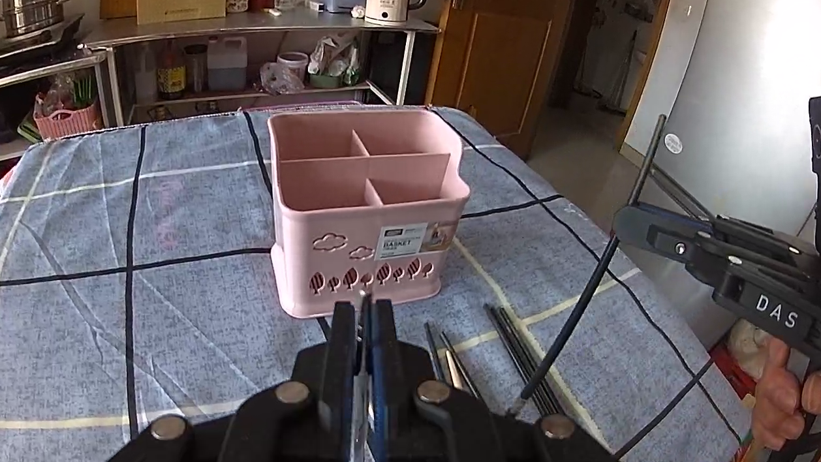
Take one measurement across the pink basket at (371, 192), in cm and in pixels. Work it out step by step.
Real size ≈ 14.3 cm
Opposite edges: (274, 216), (463, 208)
Size in pixels = √((463 - 274)² + (216 - 208)²) = 189 px
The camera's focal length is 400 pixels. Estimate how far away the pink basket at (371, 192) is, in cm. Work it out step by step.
Depth = focal length · real size / size in pixels = 400 · 14.3 / 189 = 30.3 cm
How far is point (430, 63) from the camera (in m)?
1.46
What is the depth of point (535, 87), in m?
1.80
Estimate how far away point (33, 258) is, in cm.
31.5
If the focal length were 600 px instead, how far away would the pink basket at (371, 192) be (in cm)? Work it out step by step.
Depth = focal length · real size / size in pixels = 600 · 14.3 / 189 = 45.4 cm
